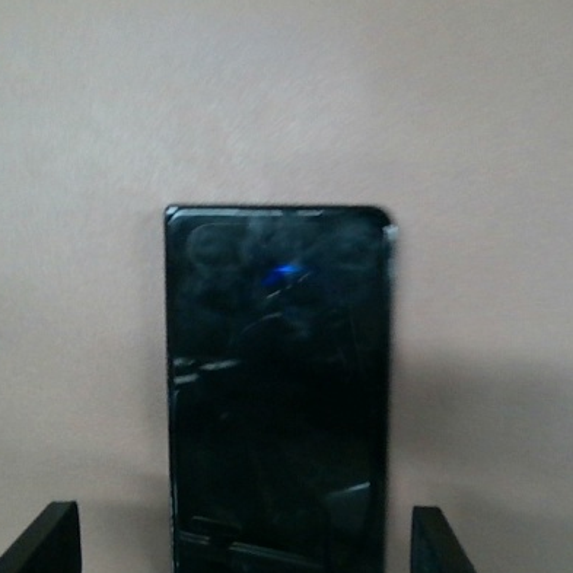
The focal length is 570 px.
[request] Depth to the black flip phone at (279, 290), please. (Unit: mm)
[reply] 180
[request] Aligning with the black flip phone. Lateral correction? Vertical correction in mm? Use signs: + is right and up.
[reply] 8, 65
